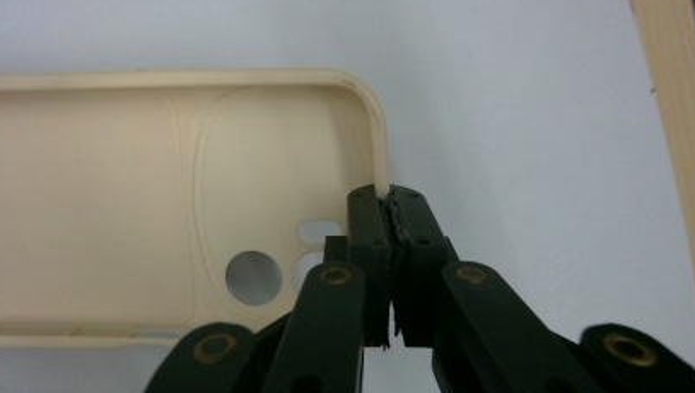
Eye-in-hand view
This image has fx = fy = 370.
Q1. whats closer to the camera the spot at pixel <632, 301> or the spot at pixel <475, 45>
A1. the spot at pixel <475, 45>

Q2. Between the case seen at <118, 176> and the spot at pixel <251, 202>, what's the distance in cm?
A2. 4.1 cm

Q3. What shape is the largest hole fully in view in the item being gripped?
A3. Round, like a circle.

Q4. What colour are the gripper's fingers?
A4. The gripper's fingers are black.

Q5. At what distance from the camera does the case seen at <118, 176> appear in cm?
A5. 11.4 cm

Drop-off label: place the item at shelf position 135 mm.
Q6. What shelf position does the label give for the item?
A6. 135 mm

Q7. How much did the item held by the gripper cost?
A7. Can't tell from the photo.

